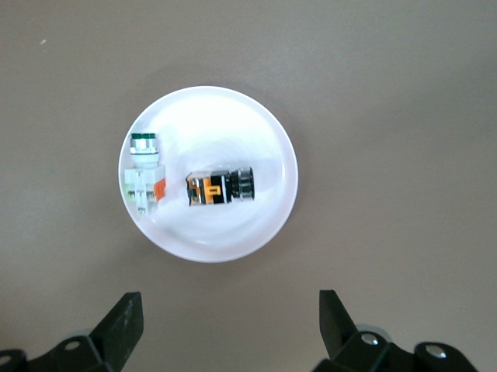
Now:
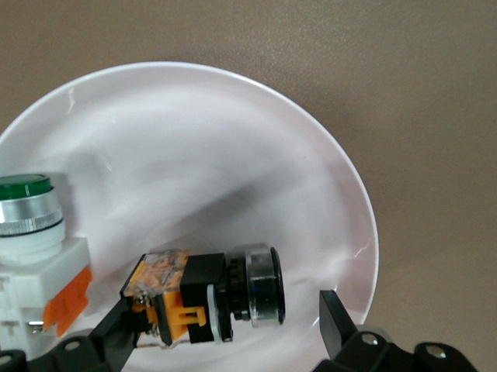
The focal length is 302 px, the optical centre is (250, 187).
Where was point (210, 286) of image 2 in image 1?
[223, 176]
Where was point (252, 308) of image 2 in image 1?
[240, 190]
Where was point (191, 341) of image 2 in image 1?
[214, 203]
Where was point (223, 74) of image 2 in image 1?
[229, 90]
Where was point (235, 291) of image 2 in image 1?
[233, 181]
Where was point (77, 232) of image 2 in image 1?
[161, 161]
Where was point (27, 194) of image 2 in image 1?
[149, 137]
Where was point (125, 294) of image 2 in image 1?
[187, 180]
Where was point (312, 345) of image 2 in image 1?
[271, 222]
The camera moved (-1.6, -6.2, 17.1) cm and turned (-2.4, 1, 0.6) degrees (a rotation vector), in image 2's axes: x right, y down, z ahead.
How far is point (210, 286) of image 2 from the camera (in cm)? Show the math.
Match in image 1: (223, 176)
Lens distortion: small
Corrected for the turn = (223, 176) rotated by (2.4, -1, -0.6) degrees = (217, 164)
Disparity in y = 164 - 286 = -122 px
Pixels from centre = 164 - 187 = -23 px
Depth = (focal length * move down - pixels from centre * move ahead) / disparity = (302 * (-6.2) - (-23) * 17.1) / (-122) = (-1872.4 - (-393.3)) / (-122) = -1479.1 / (-122) = 12.1 cm
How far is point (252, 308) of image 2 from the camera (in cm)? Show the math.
Match in image 1: (240, 190)
Lens distortion: small
Corrected for the turn = (240, 190) rotated by (2.4, -1, -0.6) degrees = (235, 177)
Disparity in y = 177 - 308 = -131 px
Pixels from centre = 177 - 187 = -10 px
Depth = (focal length * move down - pixels from centre * move ahead) / disparity = (302 * (-6.2) - (-10) * 17.1) / (-131) = (-1872.4 - (-171)) / (-131) = -1701.4 / (-131) = 13.0 cm
